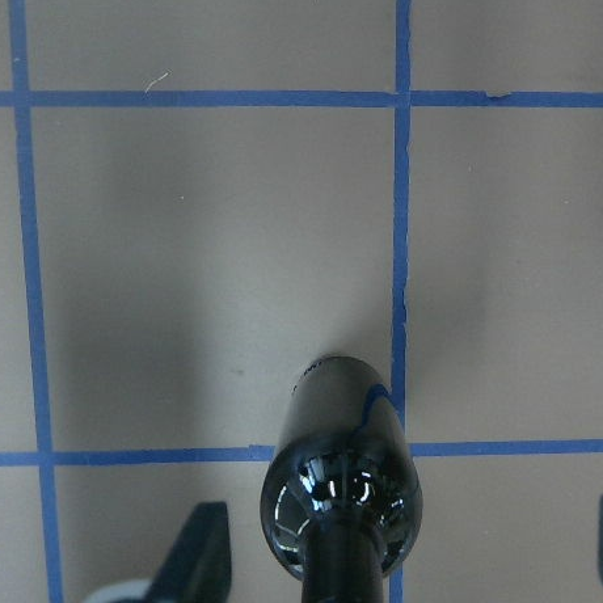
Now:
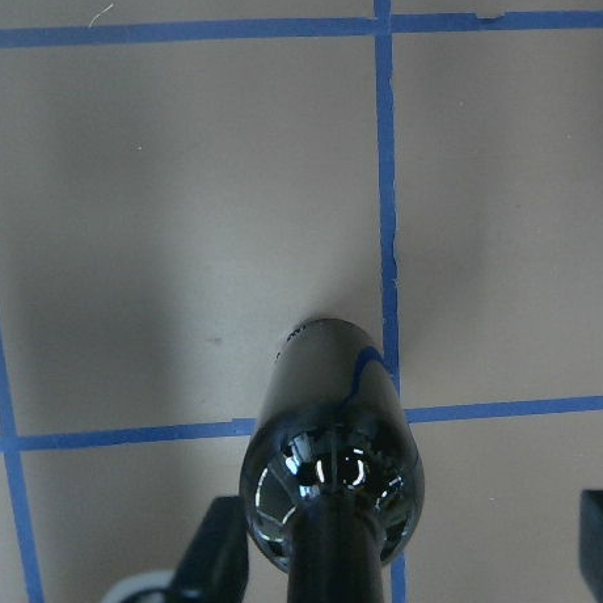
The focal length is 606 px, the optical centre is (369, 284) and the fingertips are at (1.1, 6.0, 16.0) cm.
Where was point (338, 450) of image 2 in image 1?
[348, 472]
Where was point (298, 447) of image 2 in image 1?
[313, 468]
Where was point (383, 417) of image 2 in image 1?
[389, 446]
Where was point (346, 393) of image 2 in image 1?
[357, 424]
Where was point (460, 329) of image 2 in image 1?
[462, 372]
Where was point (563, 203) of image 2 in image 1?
[559, 261]
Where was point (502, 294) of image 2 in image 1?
[502, 341]
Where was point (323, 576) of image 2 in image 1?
[333, 582]
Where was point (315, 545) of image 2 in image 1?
[326, 555]
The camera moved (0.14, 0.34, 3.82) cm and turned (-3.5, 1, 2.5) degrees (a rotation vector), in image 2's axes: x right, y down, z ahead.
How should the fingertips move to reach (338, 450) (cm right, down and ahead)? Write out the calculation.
Match in image 1: (348, 472)
Lens distortion: small
With the camera's turn undone = (348, 472) rotated by (3.5, -1, -2.5) degrees = (345, 433)
Shift in y = 433 − 450 = -17 px
Pixels from centre = 433 − 284 = 149 px
Depth = (focal length × move down − pixels from centre × move ahead) ÷ shift = (606 × 0.34 − 149 × 3.82) ÷ (-17) = (206.04 − 569.18) ÷ (-17) = -363.14 ÷ (-17) = 21.4 cm
Right of the camera = (x − centre x) × depth ÷ focal length = (338 − 369) × 21.4 ÷ 606 = -1.1 cm
Down from the camera = (y − centre y) × depth ÷ focal length = (450 − 284) × 21.4 ÷ 606 = 5.9 cm
Offset = (right, down, depth) − fingertips = (-1.1, 5.9, 21.4) − (1.1, 6.0, 16.0) = (-2.2, -0.1, 5.4) cm
Between the fingers? no
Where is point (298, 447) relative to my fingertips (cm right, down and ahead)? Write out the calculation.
Match in image 1: (313, 468)
Lens distortion: small
With the camera's turn undone = (313, 468) rotated by (3.5, -1, -2.5) degrees = (310, 431)
Shift in y = 431 − 447 = -16 px
Pixels from centre = 431 − 284 = 147 px
Depth = (focal length × move down − pixels from centre × move ahead) ÷ shift = (606 × 0.34 − 147 × 3.82) ÷ (-16) = (206.04 − 561.54) ÷ (-16) = -355.5 ÷ (-16) = 22.2 cm
Right of the camera = (x − centre x) × depth ÷ focal length = (298 − 369) × 22.2 ÷ 606 = -2.6 cm
Down from the camera = (y − centre y) × depth ÷ focal length = (447 − 284) × 22.2 ÷ 606 = 6.0 cm
Offset = (right, down, depth) − fingertips = (-2.6, 6.0, 22.2) − (1.1, 6.0, 16.0) = (-3.7, 0.0, 6.2) cm
Between the fingers? no
